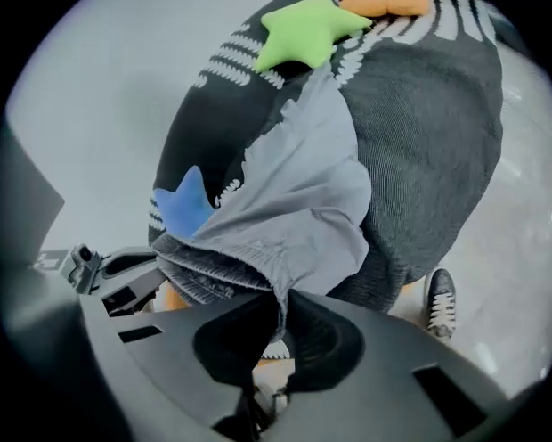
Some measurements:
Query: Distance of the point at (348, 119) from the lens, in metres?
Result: 0.186 metres, roughly.
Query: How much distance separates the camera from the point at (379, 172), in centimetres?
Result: It's about 15.8 centimetres away.
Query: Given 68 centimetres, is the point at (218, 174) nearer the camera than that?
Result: Yes
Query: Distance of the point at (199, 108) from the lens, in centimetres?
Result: Depth: 33.9 centimetres.
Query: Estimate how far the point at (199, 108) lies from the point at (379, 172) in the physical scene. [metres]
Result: Around 0.533 metres, point to point.
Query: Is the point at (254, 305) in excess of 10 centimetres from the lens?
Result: No
